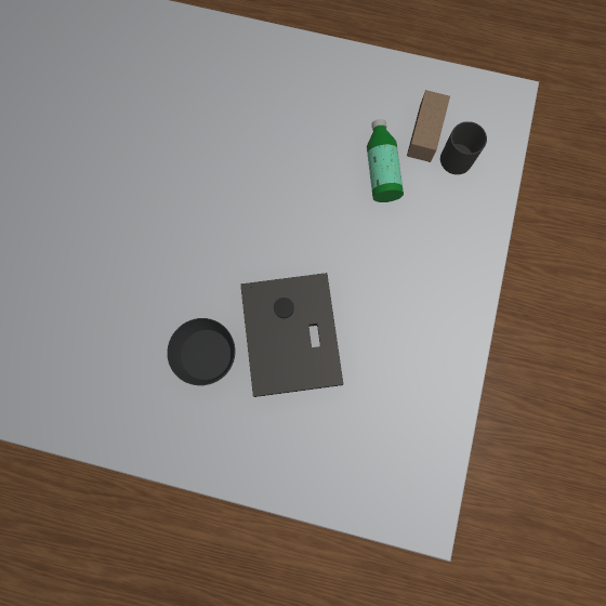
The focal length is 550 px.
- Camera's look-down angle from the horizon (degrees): 78°
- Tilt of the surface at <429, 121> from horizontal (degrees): 0°
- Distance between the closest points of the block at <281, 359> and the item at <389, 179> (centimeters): 18.1 centimeters
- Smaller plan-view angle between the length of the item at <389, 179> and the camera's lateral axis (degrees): 85°
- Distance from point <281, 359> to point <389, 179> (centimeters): 41.2 centimeters
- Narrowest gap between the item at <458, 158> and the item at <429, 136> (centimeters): 1.6 centimeters
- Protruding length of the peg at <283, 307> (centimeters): 1.1 centimeters
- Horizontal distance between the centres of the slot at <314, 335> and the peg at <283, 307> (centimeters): 7.9 centimeters
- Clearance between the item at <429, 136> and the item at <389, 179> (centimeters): 2.4 centimeters
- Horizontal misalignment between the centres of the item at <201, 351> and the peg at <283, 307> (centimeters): 17.6 centimeters
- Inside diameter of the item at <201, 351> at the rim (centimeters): 12.3 centimeters
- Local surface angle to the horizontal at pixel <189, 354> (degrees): 0°
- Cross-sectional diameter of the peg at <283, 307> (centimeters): 3.9 centimeters
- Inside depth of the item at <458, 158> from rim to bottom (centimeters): 8.3 centimeters
